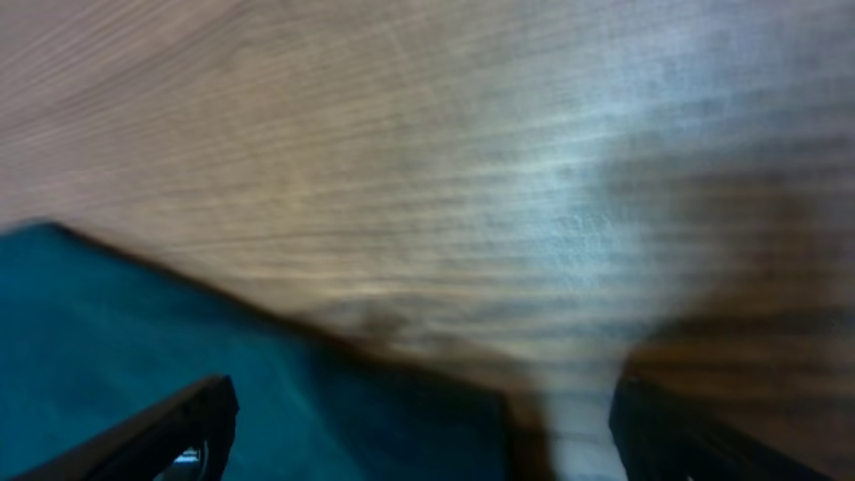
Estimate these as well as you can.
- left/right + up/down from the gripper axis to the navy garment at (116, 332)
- left: 13.8 centimetres, down: 4.7 centimetres
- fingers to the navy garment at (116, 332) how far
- 16.8 centimetres
